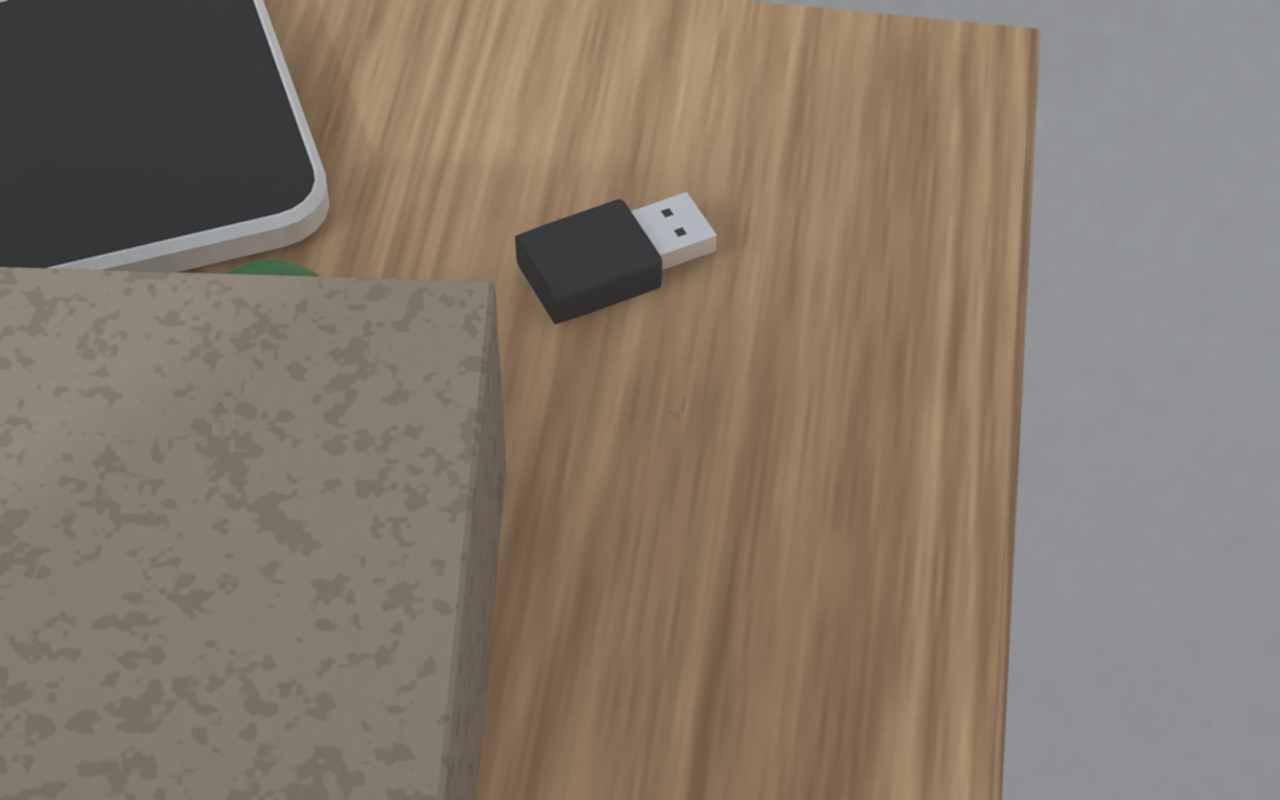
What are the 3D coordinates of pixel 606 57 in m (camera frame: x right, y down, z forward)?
(-0.007, -0.067, 0.471)

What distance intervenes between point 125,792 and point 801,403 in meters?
0.149

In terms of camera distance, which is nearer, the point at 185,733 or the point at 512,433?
the point at 185,733

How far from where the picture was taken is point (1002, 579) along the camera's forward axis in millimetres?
393

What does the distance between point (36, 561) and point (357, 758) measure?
56mm

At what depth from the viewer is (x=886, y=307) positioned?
1.412 feet

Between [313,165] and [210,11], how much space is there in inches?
1.87

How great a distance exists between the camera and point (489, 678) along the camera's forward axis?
380 millimetres

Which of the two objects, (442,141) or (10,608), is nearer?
(10,608)

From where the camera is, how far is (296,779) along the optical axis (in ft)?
1.030

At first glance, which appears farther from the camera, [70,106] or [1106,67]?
[1106,67]

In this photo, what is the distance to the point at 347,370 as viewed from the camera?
1.175ft

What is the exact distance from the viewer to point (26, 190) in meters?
0.436

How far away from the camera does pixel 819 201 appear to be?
0.447 meters

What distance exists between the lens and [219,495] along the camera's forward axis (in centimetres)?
34.3

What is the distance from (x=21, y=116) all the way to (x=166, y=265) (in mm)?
45

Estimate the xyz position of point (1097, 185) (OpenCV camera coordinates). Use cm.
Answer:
(29.0, -13.6, 153.5)
